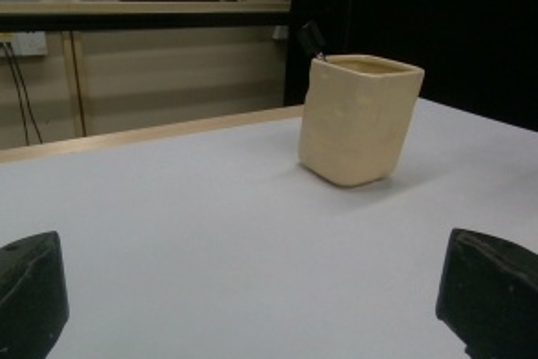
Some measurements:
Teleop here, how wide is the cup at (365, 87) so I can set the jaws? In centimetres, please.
9.6 cm.
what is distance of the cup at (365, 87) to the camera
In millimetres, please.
334 mm.
